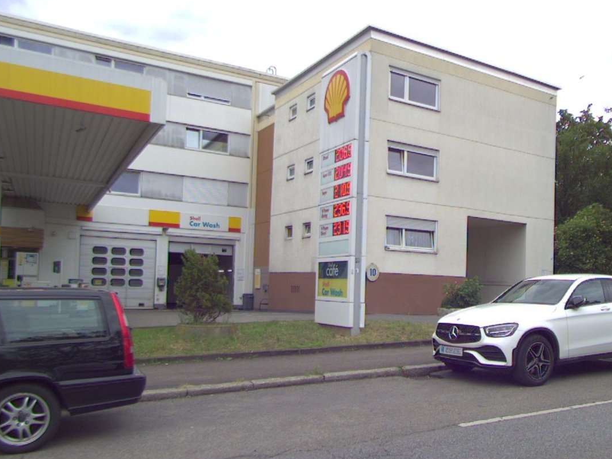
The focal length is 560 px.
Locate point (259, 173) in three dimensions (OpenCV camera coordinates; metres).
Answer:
(-2.53, -2.93, 31.79)

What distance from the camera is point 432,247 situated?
21654mm

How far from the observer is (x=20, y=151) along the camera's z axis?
1699 centimetres

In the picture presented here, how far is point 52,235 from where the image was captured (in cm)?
2815

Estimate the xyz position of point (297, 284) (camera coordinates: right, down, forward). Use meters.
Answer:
(-0.34, 2.35, 24.59)

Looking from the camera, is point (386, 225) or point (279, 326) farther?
point (386, 225)

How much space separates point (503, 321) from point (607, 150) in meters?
34.8

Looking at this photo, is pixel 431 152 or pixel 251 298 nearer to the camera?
pixel 431 152

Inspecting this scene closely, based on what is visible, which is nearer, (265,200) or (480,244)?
(480,244)

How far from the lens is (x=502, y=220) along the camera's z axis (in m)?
24.6

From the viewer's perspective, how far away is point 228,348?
33.3 feet

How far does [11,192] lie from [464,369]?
23619mm

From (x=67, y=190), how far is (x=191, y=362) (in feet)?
59.7

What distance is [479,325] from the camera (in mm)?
7920

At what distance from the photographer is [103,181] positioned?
67.4 feet

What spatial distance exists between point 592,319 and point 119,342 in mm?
6837

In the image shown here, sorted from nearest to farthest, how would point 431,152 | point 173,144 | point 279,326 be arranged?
point 279,326 < point 431,152 < point 173,144

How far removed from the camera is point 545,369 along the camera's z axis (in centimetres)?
816

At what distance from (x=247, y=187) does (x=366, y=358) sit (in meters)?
23.8

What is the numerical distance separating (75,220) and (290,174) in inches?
429

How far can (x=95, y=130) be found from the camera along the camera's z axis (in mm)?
14224

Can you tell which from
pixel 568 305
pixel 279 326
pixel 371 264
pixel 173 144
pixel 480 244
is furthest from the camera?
pixel 173 144

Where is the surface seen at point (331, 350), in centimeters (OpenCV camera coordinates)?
(49, 217, 1041)
